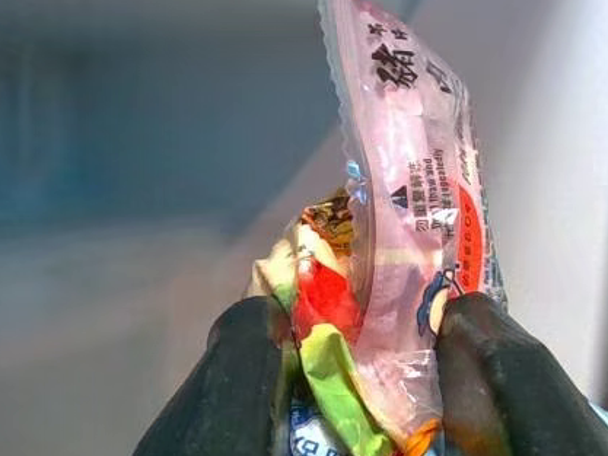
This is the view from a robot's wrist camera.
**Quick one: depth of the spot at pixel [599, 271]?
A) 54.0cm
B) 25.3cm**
B

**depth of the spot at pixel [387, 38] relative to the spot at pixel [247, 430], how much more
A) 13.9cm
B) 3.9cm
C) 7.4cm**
B

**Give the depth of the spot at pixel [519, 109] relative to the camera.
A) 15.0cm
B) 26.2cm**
B

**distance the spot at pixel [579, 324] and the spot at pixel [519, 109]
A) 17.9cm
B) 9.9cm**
B

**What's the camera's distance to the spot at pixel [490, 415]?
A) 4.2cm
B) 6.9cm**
B

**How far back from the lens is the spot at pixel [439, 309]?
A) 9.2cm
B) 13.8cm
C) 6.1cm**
A

